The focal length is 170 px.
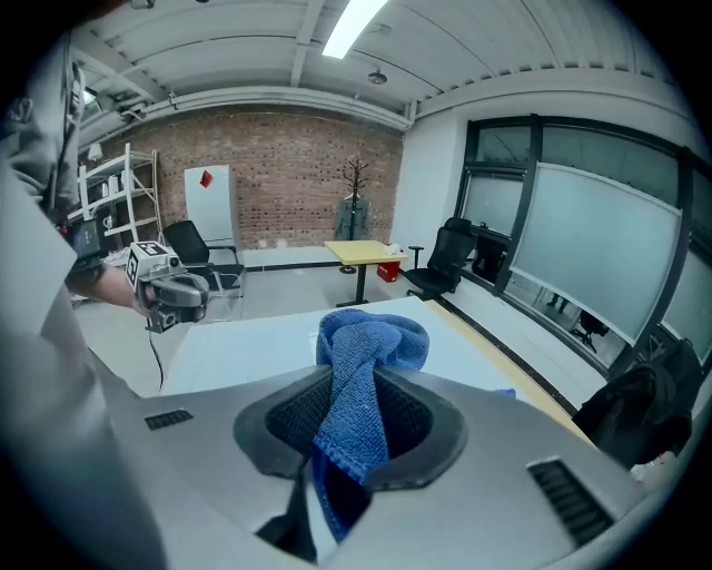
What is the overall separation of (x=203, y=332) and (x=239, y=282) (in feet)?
6.29

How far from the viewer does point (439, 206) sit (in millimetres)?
2080

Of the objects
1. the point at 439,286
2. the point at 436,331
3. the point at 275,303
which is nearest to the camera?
the point at 436,331

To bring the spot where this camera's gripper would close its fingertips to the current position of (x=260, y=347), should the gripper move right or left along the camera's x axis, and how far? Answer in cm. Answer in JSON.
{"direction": "left", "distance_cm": 24.5}

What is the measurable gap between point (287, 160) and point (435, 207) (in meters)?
2.25

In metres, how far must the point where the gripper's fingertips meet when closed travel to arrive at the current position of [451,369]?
0.43

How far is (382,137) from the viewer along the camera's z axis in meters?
2.32

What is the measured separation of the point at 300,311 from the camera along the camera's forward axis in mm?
1881

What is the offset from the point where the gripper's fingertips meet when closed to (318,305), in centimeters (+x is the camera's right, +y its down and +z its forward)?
(-40.9, 22.2, 188.9)

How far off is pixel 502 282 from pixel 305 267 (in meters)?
2.92

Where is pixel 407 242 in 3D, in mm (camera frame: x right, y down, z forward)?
(950, -710, 2807)

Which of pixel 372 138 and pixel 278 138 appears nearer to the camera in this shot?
pixel 278 138

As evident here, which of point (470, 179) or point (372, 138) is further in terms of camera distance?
point (372, 138)

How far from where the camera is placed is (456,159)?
5.726 feet

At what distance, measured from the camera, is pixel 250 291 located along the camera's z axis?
209.4 centimetres

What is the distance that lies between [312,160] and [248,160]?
3.034 feet

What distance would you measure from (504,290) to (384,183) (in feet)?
8.32

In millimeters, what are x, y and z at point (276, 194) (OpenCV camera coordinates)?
(-1143, -1322, 2215)

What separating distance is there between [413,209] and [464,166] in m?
1.03

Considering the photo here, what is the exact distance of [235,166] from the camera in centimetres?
180.4

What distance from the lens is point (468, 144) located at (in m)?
1.68

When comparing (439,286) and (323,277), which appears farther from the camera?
(323,277)

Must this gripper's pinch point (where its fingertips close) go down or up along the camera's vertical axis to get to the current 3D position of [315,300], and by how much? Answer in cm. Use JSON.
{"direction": "down", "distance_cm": 16.4}

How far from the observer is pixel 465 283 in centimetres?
203.9

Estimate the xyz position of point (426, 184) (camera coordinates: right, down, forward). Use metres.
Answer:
(1.117, -1.500, 2.227)

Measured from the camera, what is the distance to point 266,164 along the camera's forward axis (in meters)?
1.96

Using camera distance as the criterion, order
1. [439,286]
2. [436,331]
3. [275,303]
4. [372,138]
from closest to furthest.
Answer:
1. [436,331]
2. [439,286]
3. [275,303]
4. [372,138]
